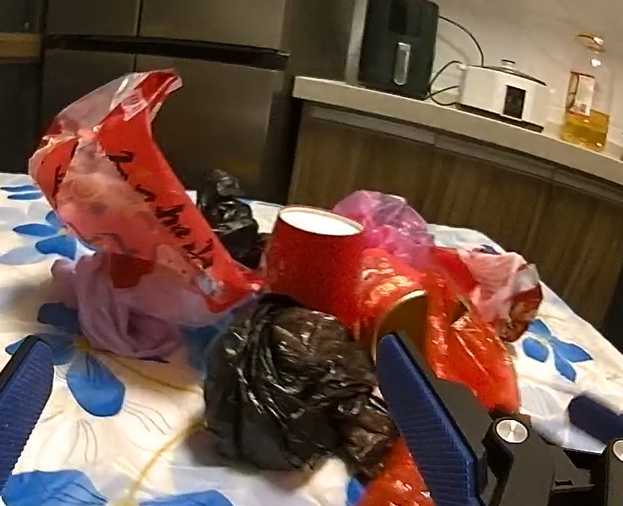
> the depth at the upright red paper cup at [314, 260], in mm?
249 mm or so.
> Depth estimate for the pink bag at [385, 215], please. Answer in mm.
Depth: 375 mm.
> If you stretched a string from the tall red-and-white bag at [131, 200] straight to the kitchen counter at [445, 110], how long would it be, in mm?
About 886 mm apart.
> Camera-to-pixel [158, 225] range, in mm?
I'd say 190 mm.
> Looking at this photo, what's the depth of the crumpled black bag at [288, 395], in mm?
178 mm.
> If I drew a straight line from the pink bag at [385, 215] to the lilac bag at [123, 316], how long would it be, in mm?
The distance is about 227 mm.
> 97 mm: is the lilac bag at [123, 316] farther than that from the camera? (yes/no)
Yes
